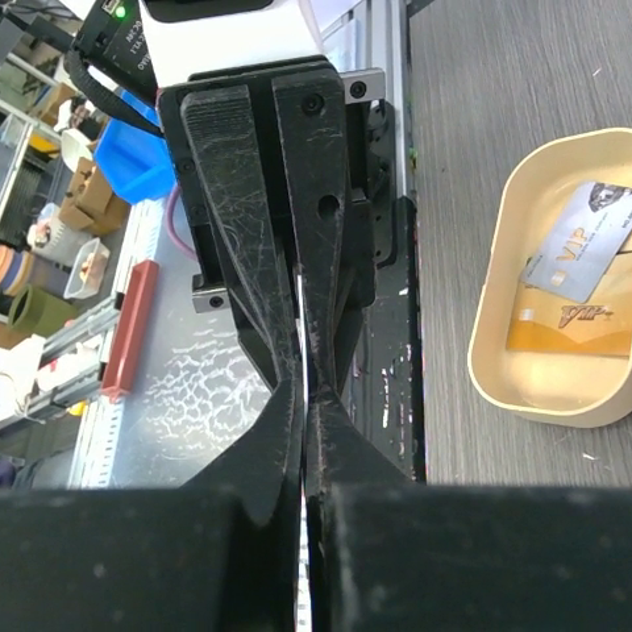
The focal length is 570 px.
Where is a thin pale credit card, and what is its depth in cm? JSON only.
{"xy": [603, 211], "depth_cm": 38.2}
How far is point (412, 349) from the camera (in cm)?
46.5
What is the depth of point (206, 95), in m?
0.176
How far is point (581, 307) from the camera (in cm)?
36.7
